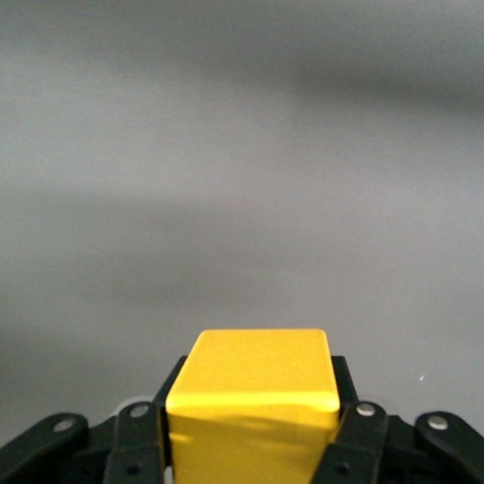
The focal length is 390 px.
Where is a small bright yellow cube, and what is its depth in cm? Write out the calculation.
Position in the image: (253, 402)
Edge pixels: (166, 406), (339, 406)
Apparent size = 339 - 166 = 173 px
Actual size ≈ 4.9 cm
Distance from the camera = focal length · actual size / apparent size = 390 · 4.9 / 173 = 11.0 cm
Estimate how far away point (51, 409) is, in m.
0.514
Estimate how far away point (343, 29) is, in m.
0.385
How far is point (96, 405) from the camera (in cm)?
50.9
